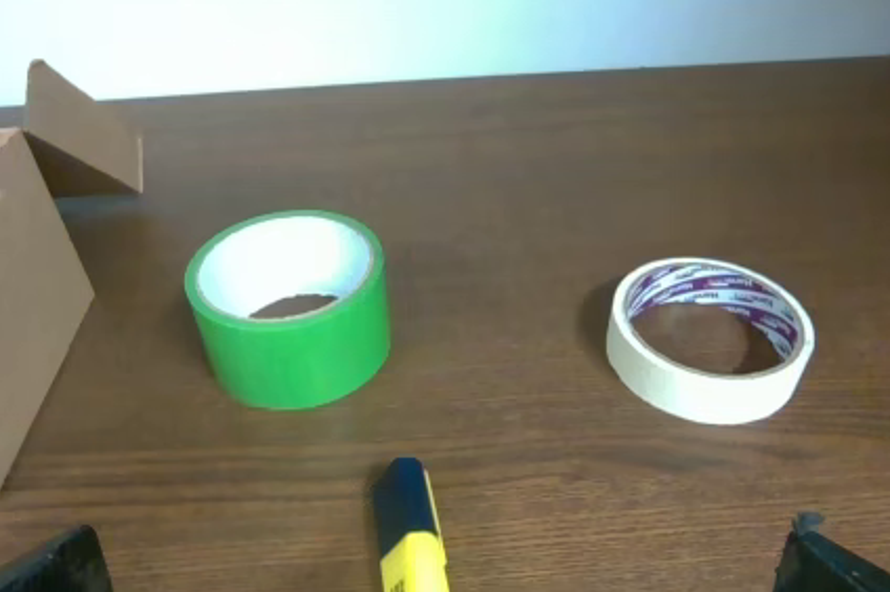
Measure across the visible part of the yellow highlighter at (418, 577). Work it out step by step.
Physical size ≈ 2.2 cm
Opposite edges: (383, 584), (445, 572)
Size in the image = √((445 − 383)² + (584 − 572)²) = 63 px
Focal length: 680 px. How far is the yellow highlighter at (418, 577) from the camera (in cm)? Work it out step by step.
Depth = focal length × physical size ÷ size in the image = 680 × 2.2 ÷ 63 = 23.7 cm
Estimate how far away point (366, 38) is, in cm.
56.8
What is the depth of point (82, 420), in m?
0.307
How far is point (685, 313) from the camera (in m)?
0.355
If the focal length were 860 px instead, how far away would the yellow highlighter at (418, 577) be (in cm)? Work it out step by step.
Depth = focal length × physical size ÷ size in the image = 860 × 2.2 ÷ 63 = 30.0 cm
